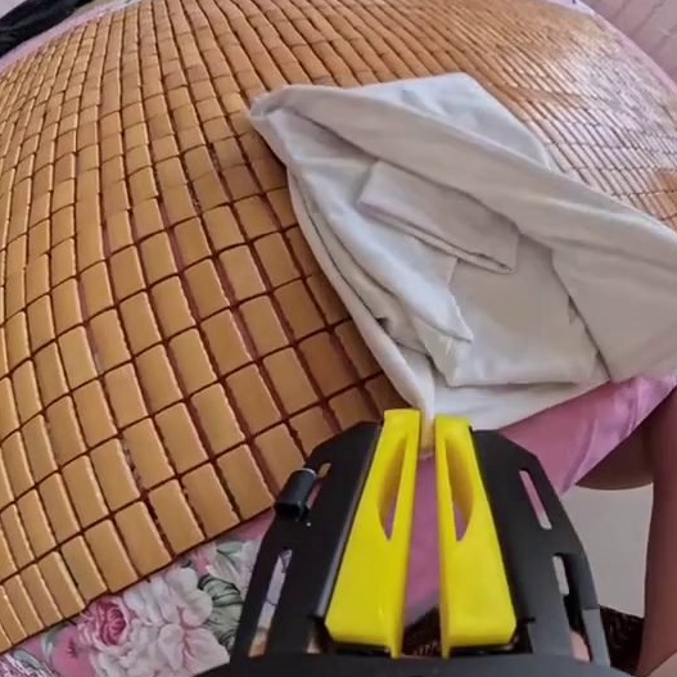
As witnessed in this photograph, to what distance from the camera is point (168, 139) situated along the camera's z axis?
0.32 meters

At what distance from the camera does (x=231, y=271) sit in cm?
26.5

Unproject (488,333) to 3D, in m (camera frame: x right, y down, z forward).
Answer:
(0.107, -0.006, 0.246)

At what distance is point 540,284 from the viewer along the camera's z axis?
0.26m

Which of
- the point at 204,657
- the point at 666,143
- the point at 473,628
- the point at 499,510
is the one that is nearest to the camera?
the point at 473,628

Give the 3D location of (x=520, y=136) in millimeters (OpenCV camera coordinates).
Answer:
(168, -213, 310)

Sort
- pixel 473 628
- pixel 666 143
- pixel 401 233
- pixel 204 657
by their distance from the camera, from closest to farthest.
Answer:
1. pixel 473 628
2. pixel 204 657
3. pixel 401 233
4. pixel 666 143

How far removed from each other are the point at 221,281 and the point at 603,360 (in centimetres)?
31.1

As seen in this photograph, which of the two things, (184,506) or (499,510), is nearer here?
(499,510)

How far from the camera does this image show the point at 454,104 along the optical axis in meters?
0.32

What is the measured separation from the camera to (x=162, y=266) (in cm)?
26.4

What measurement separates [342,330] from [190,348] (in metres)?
0.10

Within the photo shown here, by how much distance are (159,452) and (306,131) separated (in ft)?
0.92

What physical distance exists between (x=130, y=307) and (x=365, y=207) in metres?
0.19

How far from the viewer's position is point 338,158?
11.77 inches

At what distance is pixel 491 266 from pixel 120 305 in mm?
280

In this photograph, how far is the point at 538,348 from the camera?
0.798 feet

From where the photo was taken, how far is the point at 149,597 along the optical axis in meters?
0.18

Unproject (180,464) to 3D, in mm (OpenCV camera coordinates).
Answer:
(-103, 73, 212)

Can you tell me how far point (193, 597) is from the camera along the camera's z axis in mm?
181

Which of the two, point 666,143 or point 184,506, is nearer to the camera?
point 184,506

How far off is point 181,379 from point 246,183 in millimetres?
170
